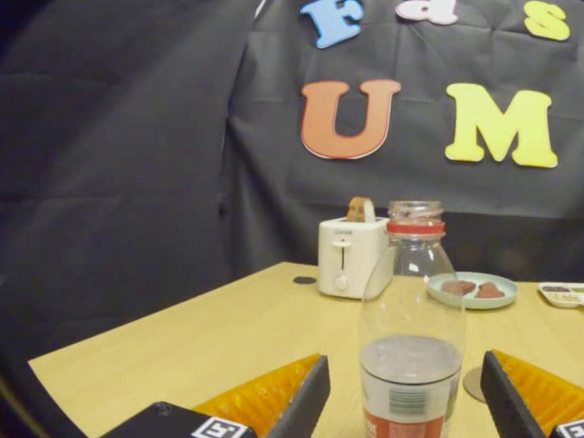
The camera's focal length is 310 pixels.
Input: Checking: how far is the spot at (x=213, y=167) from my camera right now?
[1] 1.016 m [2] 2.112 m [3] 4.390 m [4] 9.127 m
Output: 1
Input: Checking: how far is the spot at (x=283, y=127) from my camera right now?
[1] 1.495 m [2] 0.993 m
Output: 2
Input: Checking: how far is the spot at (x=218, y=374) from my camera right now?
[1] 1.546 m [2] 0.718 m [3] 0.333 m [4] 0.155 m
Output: 3
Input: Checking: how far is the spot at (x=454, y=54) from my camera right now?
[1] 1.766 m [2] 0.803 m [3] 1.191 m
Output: 2
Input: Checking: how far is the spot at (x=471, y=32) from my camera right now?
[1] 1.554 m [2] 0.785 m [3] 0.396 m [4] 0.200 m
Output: 2
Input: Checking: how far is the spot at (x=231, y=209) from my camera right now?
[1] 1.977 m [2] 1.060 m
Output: 2
